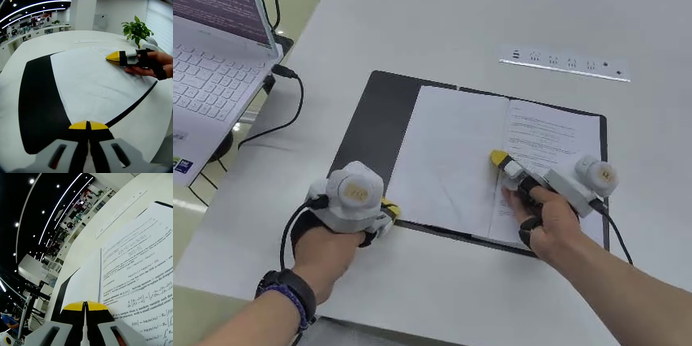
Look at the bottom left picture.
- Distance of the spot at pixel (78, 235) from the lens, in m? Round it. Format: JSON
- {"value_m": 0.89}
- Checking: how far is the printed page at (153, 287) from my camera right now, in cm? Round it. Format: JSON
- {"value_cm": 6}
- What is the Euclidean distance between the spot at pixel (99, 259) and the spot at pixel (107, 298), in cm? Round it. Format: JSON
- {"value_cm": 10}
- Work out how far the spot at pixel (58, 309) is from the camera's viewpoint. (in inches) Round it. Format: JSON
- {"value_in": 10}
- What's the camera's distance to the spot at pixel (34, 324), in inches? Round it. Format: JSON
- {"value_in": 38}
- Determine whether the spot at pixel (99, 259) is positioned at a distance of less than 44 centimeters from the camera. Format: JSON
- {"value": true}
